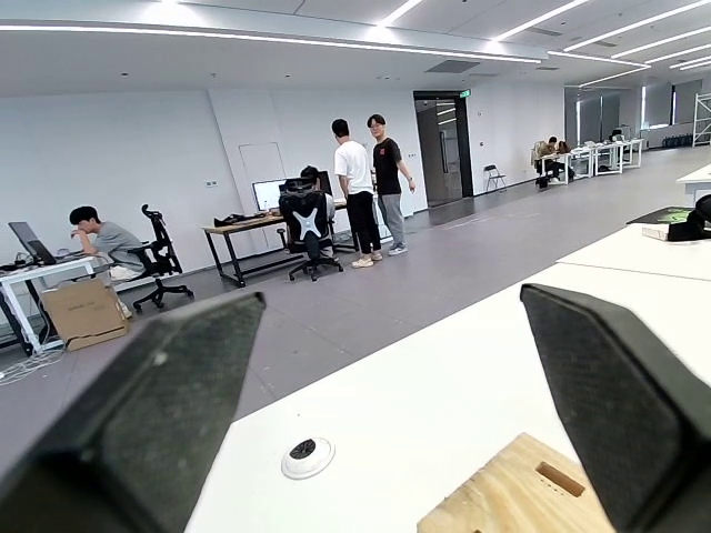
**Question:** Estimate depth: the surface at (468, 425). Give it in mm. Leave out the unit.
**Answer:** 401

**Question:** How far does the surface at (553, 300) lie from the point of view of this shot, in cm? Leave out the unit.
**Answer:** 8.0

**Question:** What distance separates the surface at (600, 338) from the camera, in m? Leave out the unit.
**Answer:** 0.064

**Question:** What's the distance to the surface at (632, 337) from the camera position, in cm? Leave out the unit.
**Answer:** 6.1

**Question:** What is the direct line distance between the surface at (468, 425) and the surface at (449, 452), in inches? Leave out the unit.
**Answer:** 1.9

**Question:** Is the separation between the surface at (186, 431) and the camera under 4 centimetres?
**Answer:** no

